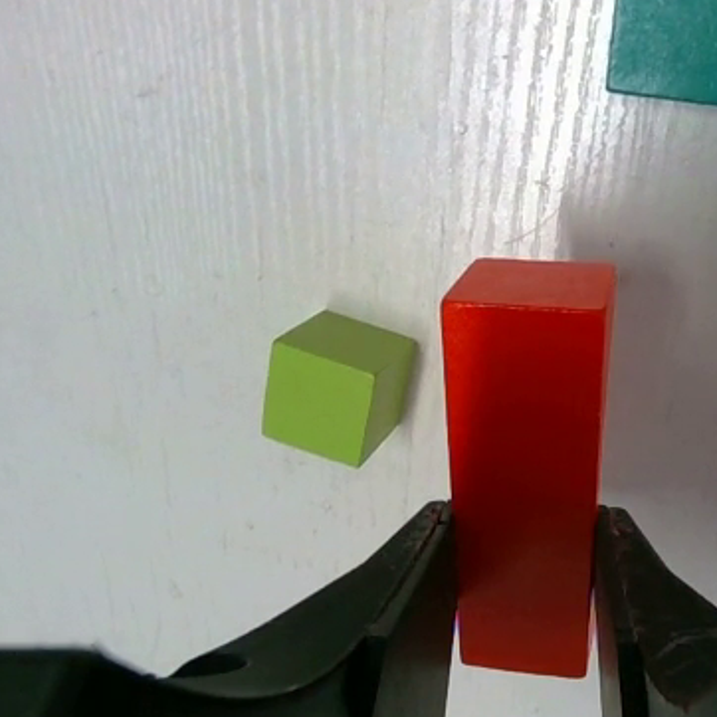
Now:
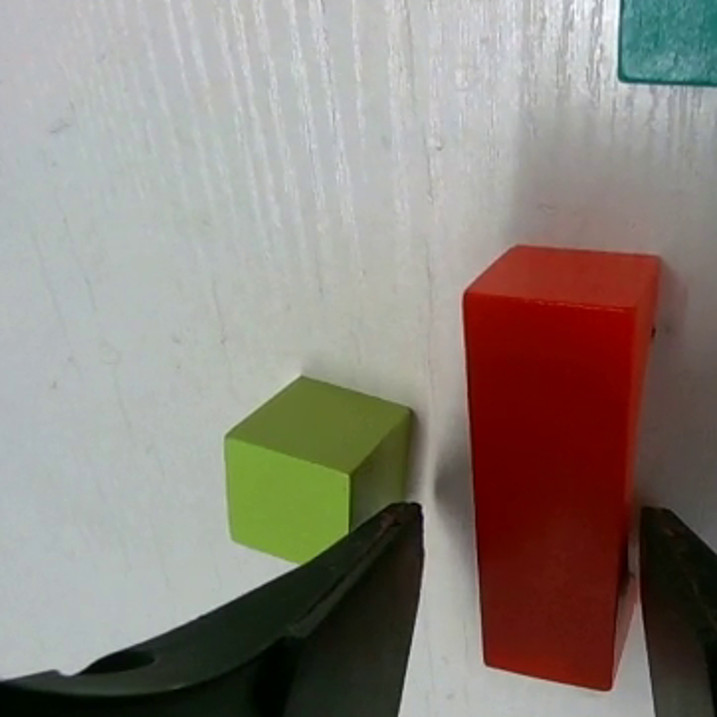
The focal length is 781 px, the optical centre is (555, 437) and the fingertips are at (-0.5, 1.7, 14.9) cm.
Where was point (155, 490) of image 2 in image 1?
[174, 408]
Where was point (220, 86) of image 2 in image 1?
[292, 71]
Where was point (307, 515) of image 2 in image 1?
[329, 421]
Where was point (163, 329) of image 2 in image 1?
[207, 266]
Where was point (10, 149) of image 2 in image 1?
[98, 107]
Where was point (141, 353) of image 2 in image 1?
[183, 285]
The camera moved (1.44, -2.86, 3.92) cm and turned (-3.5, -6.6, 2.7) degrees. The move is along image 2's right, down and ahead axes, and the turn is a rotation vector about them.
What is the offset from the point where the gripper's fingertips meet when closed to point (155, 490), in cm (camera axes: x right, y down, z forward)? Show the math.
Same point in image 1: (174, 408)
Lens distortion: small
Without the rotation = (174, 408) rotated by (3.5, 6.6, -2.7) degrees = (277, 378)
Disparity in x = 277 − 155 = 122 px
Pixels from centre = 277 − 555 = -278 px
Depth = (focal length × move right − pixels from centre × move ahead) ÷ disparity = (781 × 1.44 − (-278) × 3.92) ÷ 122 = (1124.64 − (-1089.76)) ÷ 122 = 2214.4 ÷ 122 = 18.2 cm
Right of the camera = (x − centre x) × depth ÷ focal length = (155 − 555) × 18.2 ÷ 781 = -9.3 cm
Down from the camera = (y − centre y) × depth ÷ focal length = (490 − 437) × 18.2 ÷ 781 = 1.2 cm
Offset = (right, down, depth) − fingertips = (-9.3, 1.2, 18.2) − (-0.5, 1.7, 14.9) = (-8.8, -0.5, 3.3) cm
Between the fingers? no
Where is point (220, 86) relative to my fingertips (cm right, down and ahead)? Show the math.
Same point in image 1: (292, 71)
Lens distortion: small
Without the rotation = (292, 71) rotated by (3.5, 6.6, -2.7) degrees = (365, 35)
Disparity in x = 365 − 220 = 145 px
Pixels from centre = 365 − 555 = -190 px
Depth = (focal length × move right − pixels from centre × move ahead) ÷ disparity = (781 × 1.44 − (-190) × 3.92) ÷ 145 = (1124.64 − (-744.8)) ÷ 145 = 1869.44 ÷ 145 = 12.9 cm
Right of the camera = (x − centre x) × depth ÷ focal length = (220 − 555) × 12.9 ÷ 781 = -5.5 cm
Down from the camera = (y − centre y) × depth ÷ focal length = (86 − 437) × 12.9 ÷ 781 = -5.8 cm
Offset = (right, down, depth) − fingertips = (-5.5, -5.8, 12.9) − (-0.5, 1.7, 14.9) = (-5.0, -7.5, -2.0) cm
Between the fingers? no
